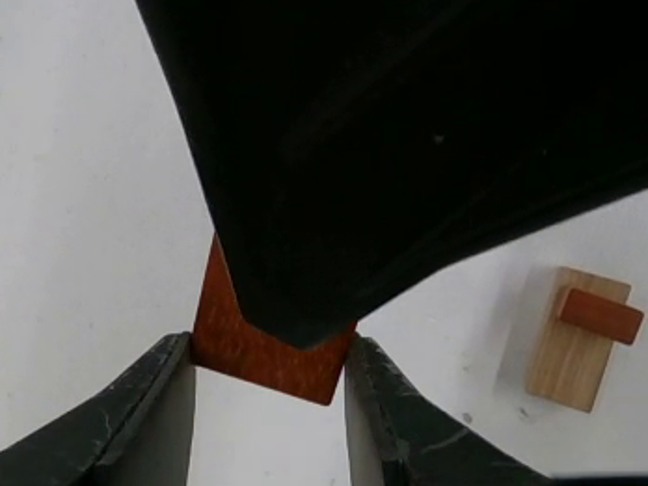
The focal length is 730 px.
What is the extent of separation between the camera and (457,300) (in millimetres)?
364

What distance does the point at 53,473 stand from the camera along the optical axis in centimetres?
7.9

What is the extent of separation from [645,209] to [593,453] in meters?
0.12

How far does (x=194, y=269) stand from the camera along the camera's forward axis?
0.40 meters

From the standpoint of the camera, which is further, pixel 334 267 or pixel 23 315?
pixel 23 315

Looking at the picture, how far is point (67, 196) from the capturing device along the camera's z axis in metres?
0.42

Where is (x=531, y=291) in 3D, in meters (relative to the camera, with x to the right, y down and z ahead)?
(0.100, 0.024, 0.356)

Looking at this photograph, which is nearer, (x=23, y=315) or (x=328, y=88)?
(x=328, y=88)

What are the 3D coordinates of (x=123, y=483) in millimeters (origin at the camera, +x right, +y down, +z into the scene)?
(-25, 30, 87)

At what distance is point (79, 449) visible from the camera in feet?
0.28

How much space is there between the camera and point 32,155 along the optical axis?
1.398 ft

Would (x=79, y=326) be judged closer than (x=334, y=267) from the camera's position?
No

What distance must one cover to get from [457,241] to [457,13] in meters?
0.03

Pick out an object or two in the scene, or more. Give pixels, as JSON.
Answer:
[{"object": "reddish-orange block", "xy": [265, 343]}]

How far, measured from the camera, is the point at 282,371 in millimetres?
139

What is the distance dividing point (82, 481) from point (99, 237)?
0.35m

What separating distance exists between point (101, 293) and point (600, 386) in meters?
0.27

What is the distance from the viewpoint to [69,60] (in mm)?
421
